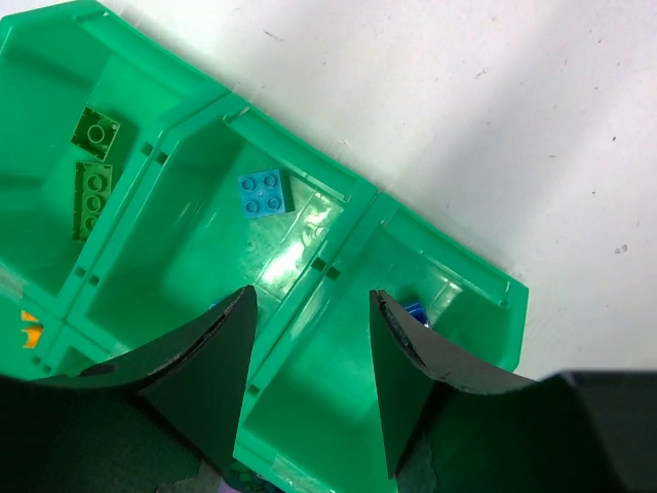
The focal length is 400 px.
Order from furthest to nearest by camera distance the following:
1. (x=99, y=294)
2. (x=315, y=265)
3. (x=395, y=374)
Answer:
(x=99, y=294) → (x=315, y=265) → (x=395, y=374)

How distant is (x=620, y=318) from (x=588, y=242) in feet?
0.203

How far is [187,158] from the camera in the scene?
0.249 metres

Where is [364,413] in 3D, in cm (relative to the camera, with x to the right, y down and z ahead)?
(3.0, 13.1, 32.0)

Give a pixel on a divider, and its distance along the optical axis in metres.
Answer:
(339, 241), 0.230 metres

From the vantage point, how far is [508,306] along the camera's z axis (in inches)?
9.86

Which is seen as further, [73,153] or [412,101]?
[73,153]

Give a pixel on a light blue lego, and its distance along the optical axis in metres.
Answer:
(265,193), 0.286 metres

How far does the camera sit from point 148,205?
24.1 centimetres

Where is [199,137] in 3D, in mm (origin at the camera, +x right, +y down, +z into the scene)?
(-78, -69, 246)

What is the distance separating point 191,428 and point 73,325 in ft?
0.716

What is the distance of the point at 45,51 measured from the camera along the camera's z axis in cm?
26.0

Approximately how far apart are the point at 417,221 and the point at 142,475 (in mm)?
227

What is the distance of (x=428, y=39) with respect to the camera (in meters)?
0.283

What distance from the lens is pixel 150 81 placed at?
1.003 ft

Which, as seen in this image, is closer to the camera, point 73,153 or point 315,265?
point 315,265

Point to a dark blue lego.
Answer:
[415,309]

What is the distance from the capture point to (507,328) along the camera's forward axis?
241 mm

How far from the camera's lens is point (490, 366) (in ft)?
0.264
